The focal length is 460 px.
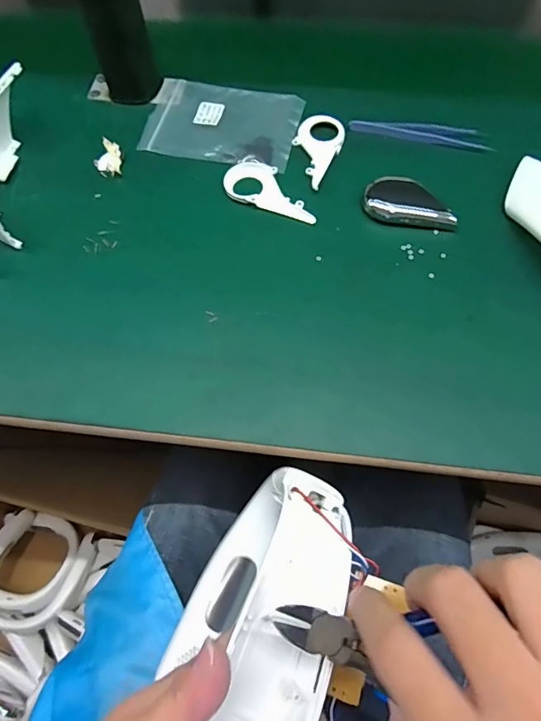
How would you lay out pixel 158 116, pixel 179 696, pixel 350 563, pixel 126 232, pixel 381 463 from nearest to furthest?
pixel 179 696, pixel 350 563, pixel 381 463, pixel 126 232, pixel 158 116

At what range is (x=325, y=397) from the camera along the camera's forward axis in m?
0.389

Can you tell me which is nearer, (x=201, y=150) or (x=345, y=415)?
(x=345, y=415)

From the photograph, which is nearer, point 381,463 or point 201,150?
point 381,463

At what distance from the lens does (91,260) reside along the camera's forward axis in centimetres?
40.1

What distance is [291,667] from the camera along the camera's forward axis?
0.749 feet

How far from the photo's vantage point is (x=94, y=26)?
43.1cm

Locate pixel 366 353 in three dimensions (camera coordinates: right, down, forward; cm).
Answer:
(8.1, -0.6, 39.1)

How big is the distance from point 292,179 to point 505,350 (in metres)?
0.239

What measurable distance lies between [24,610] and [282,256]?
0.877 m

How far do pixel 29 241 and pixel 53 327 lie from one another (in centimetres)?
8.9

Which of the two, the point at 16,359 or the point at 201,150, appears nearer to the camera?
the point at 16,359

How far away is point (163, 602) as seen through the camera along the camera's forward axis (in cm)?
40.9

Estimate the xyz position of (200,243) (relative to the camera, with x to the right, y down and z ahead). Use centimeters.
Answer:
(-6.1, -10.2, 40.4)

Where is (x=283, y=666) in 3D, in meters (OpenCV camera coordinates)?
(0.006, 0.152, 0.229)

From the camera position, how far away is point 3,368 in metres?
0.367

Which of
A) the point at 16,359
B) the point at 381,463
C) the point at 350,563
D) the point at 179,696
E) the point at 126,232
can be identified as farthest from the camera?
the point at 126,232

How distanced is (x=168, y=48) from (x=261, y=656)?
1176 mm

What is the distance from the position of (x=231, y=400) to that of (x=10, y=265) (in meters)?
0.230

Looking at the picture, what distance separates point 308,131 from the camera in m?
0.453

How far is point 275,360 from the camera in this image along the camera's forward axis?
0.390 m

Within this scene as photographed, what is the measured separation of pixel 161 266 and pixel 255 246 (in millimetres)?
83

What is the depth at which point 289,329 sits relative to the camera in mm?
392
